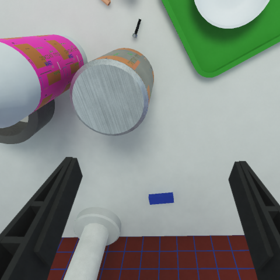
(1) what is distance of the spot at pixel (0, 161) to the camera
(in cm) Reply in plain English.
Solution: Measured from the camera, the spot at pixel (0, 161) is 39.2 cm away.
(2) Distance of the block seen at (161, 198) from the lens? (in cm) Reply in plain English.
Solution: In this image, the depth of the block seen at (161, 198) is roughly 38.3 cm.
(3) what is distance of the bottle seen at (19, 76) to the camera
(in cm) Reply in plain English.
Solution: The bottle seen at (19, 76) lies at roughly 16.6 cm from the camera.
(4) Where along the depth axis is the can seen at (113, 91), counting from the camera? (in cm) Reply in plain English.
Solution: The can seen at (113, 91) is at a depth of 19.8 cm.
(5) Say the depth of the spot at pixel (124, 82). (in cm) Reply in plain English.
Solution: Measured from the camera, the spot at pixel (124, 82) is 19.3 cm away.
